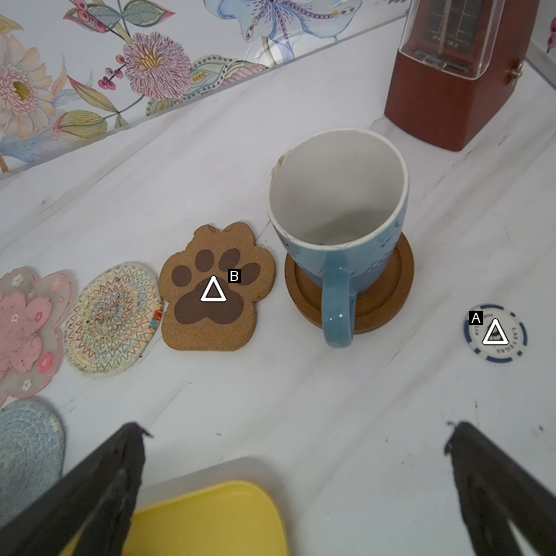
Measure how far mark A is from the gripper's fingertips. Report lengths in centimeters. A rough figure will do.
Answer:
around 20 centimeters
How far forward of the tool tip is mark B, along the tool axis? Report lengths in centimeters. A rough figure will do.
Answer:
around 19 centimeters
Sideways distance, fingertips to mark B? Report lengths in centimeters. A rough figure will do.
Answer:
7 centimeters left
